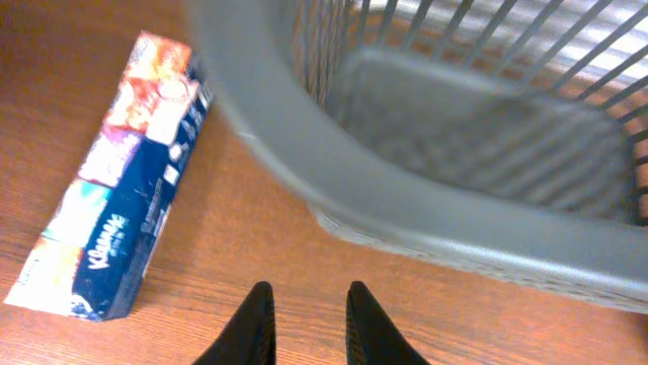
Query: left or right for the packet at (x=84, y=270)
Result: Left.
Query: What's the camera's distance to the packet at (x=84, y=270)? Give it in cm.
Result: I'd say 25.8 cm.
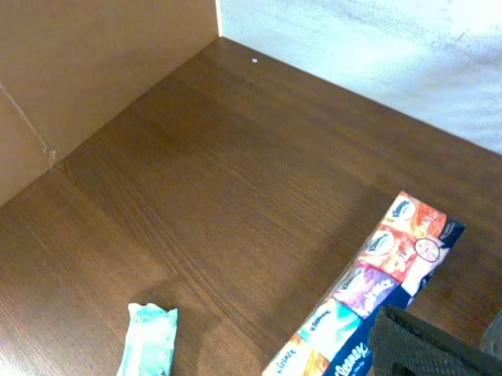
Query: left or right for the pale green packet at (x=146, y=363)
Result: Left.
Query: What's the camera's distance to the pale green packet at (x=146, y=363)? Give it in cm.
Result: I'd say 38.2 cm.
